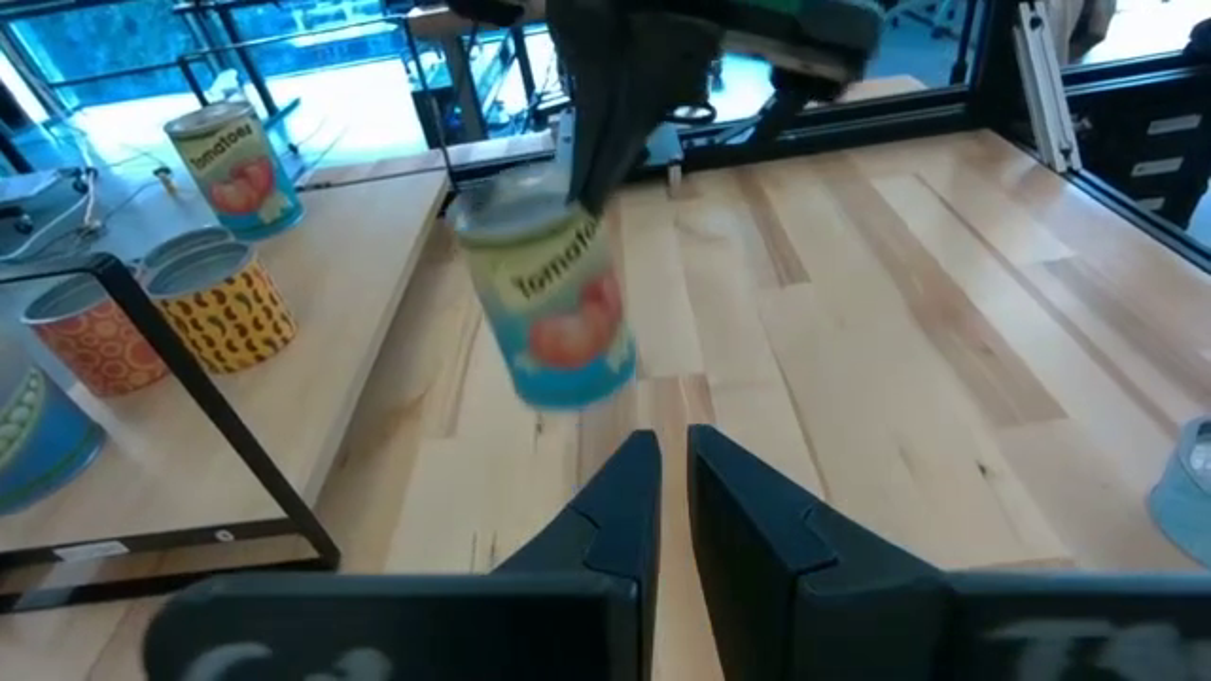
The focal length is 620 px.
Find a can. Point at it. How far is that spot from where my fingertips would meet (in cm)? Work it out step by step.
Where the fingertips would meet: at (668, 453), depth ~ 11.0 cm
Can: at (216, 135), depth ~ 47.4 cm
Forward = object depth - fingertip depth = 47.4 - 11.0 = 36.4 cm
Right of the fingertips ~ -31.8 cm
Down from the fingertips ~ -18.4 cm
Straight-line distance = sqrt(forward**2 + right**2 + down**2) = sqrt(36.4**2 + (-31.8)**2 + (-18.4)**2) = 51.7 cm
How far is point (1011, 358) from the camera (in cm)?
35.5
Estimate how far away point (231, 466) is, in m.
0.310
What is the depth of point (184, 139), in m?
0.471
